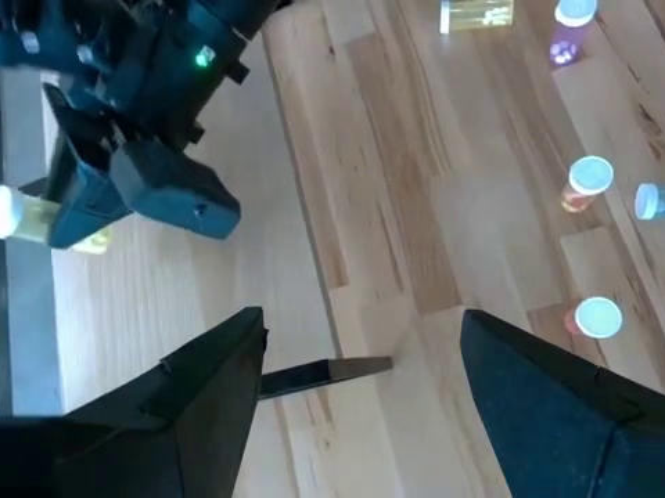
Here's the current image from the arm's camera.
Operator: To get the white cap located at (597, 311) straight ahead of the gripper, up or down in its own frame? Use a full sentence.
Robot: For pointing at the white cap located at (597, 311), the required vertical shift in the end effector's frame is down.
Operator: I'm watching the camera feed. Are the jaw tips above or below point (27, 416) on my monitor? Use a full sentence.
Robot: In the photo, the jaw tips are above point (27, 416).
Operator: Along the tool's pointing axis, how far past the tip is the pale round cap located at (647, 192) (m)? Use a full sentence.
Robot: The axial distance from the jaws to the pale round cap located at (647, 192) is 0.230 m.
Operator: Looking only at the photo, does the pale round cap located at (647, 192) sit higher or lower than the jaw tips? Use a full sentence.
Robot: In the photo, the pale round cap located at (647, 192) appears higher than the jaw tips.
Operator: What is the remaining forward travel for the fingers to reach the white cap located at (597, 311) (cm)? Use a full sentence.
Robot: For the fingertips to be even with the white cap located at (597, 311), the arm must advance 16.4 cm.
